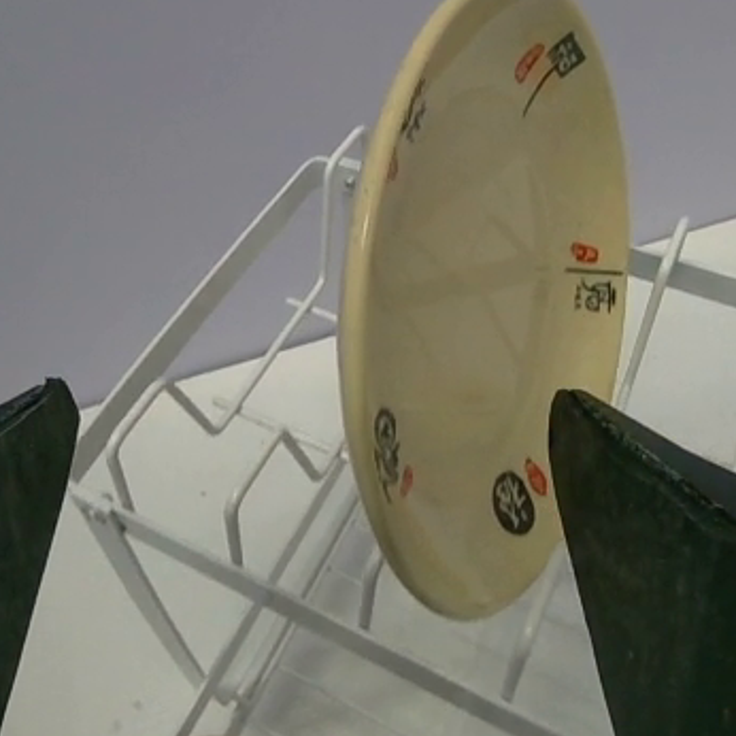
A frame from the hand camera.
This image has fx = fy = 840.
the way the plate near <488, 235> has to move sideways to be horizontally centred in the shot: left.
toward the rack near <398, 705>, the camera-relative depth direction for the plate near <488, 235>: farther
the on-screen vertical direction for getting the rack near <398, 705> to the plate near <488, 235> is up
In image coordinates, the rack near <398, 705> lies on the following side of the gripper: right.
